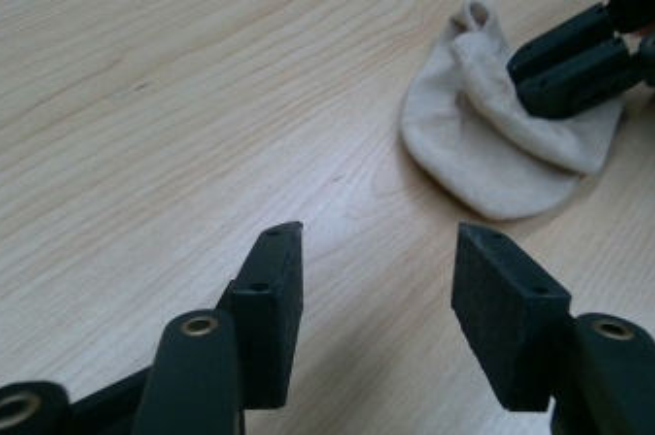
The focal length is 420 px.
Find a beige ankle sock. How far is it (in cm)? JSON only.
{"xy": [508, 160], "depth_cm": 17.0}
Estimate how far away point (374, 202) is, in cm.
16.1
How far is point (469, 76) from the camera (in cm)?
17.0
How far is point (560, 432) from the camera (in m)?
0.07
